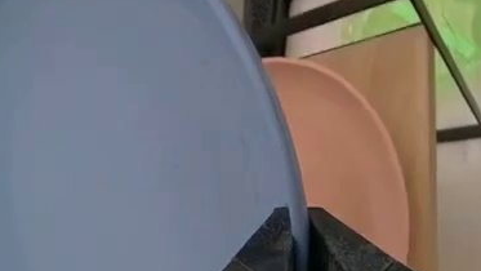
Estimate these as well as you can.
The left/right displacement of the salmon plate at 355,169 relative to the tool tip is 0.029 m to the right.
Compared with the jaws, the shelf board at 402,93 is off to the right.
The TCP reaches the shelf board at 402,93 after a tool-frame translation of 0.049 m to the right, 0.021 m up and 0.084 m forward.
